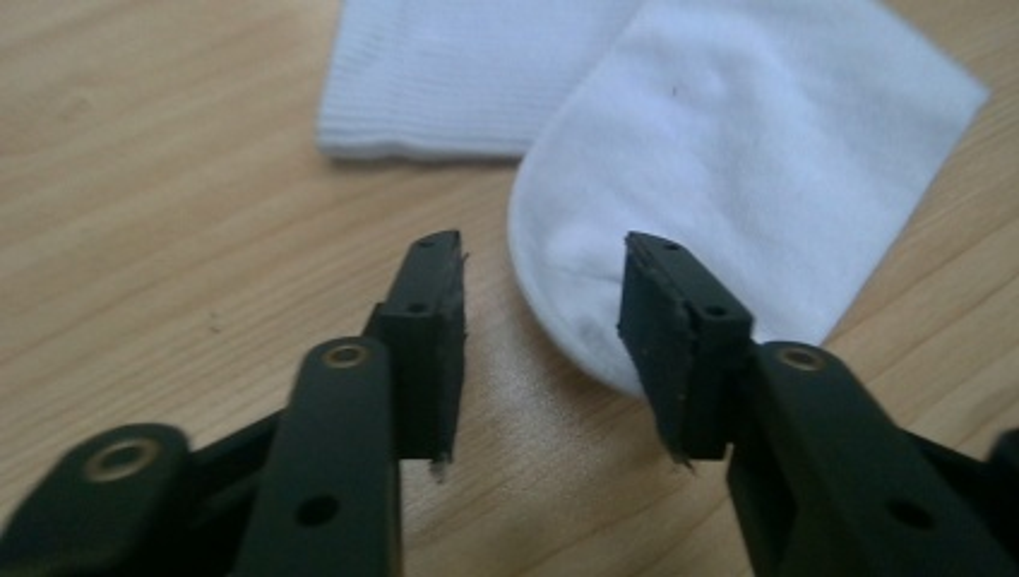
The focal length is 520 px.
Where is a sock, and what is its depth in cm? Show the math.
Position in the image: (755, 131)
Opposite edges: (585, 80), (863, 282)
Size in the image = √((863 − 585)² + (282 − 80)²) = 344 px
True size ≈ 8.3 cm
Depth = focal length × true size / size in the image = 520 × 8.3 / 344 = 12.5 cm
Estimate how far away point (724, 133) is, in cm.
13.0
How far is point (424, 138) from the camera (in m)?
0.14
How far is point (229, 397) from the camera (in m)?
0.12
